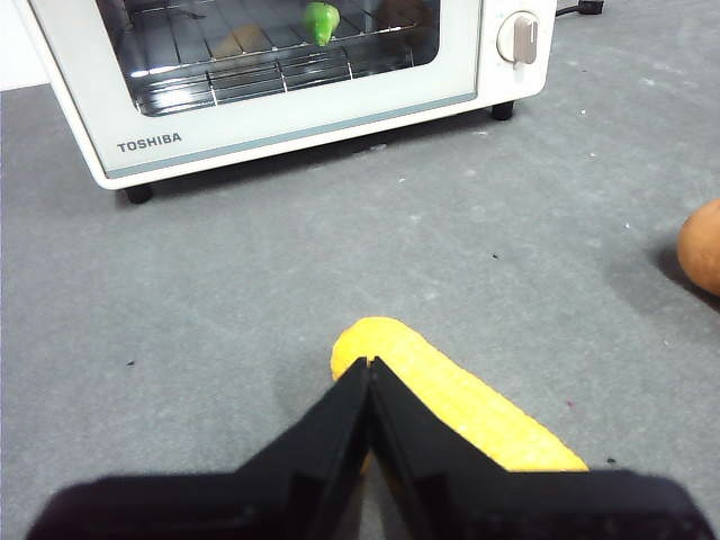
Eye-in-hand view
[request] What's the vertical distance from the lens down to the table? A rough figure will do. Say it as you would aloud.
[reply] twenty-one centimetres
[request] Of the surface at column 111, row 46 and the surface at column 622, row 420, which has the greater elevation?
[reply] the surface at column 111, row 46
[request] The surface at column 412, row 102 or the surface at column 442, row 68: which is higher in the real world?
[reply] the surface at column 442, row 68
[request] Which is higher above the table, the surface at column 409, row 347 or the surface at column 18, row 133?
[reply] the surface at column 409, row 347
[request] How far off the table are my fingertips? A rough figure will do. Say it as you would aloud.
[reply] ten centimetres
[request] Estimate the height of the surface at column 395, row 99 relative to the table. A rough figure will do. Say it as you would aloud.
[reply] five centimetres
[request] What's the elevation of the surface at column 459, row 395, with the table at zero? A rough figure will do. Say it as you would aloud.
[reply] five centimetres
